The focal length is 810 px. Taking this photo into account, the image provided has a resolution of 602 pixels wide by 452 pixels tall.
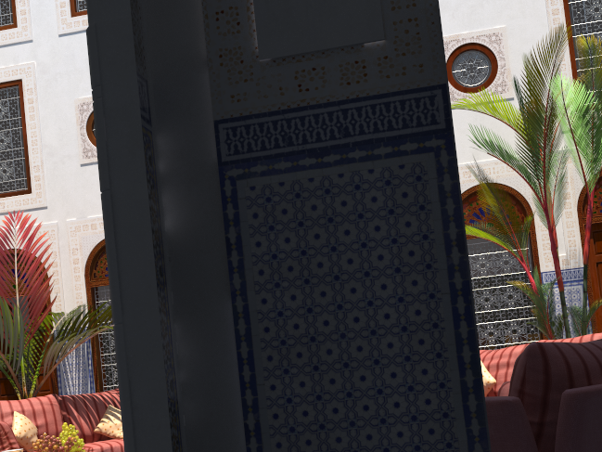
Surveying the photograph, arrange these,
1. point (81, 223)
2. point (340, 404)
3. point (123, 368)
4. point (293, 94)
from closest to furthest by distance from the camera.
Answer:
1. point (123, 368)
2. point (340, 404)
3. point (293, 94)
4. point (81, 223)

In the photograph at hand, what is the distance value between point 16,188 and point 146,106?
8298 mm

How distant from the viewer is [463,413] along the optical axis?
4.99 ft

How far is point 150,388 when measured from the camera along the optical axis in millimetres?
1348

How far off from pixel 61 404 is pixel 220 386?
426 centimetres

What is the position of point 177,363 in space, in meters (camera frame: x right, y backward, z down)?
(-0.25, -1.65, 0.28)

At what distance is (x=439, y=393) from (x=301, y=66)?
708 mm

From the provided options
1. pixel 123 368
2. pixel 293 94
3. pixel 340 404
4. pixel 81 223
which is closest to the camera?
pixel 123 368

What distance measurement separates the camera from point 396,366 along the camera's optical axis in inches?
61.4

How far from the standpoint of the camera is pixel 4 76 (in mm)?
7070

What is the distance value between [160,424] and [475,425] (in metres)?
0.60

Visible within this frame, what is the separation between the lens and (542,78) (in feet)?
17.9

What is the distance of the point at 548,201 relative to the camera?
5231mm

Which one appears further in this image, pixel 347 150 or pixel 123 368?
pixel 347 150

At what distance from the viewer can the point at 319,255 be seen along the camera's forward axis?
162 centimetres

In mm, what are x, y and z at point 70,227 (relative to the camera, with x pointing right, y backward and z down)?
(-1889, -6757, 23)

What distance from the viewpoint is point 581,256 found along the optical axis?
596 centimetres

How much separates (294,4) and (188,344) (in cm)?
72

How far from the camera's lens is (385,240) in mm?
1599

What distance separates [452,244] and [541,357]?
727mm

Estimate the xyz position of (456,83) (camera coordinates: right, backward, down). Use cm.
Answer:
(119, -634, -107)

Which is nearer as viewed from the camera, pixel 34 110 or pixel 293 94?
pixel 293 94

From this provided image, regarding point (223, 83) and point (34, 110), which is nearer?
point (223, 83)
